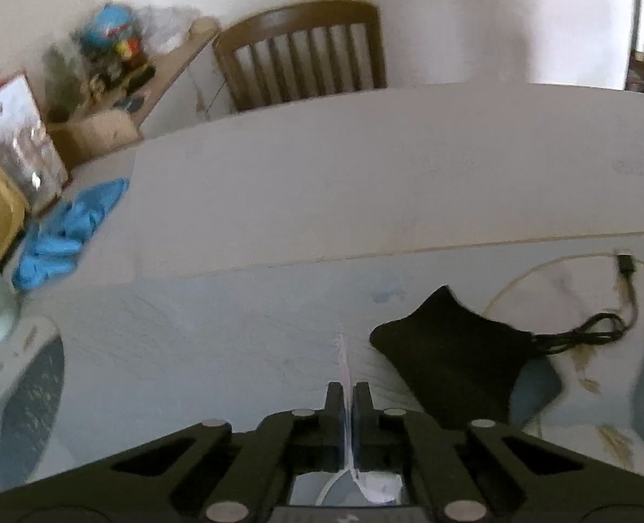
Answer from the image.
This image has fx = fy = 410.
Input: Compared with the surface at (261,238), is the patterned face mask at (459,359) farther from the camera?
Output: no
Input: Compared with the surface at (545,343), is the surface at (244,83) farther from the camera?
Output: yes
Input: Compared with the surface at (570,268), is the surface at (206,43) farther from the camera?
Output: yes
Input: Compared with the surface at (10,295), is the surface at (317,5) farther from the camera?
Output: yes
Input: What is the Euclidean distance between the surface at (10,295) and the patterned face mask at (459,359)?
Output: approximately 502 mm
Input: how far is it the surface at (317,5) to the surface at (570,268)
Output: approximately 956 mm
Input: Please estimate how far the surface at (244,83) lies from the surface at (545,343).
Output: approximately 1097 mm
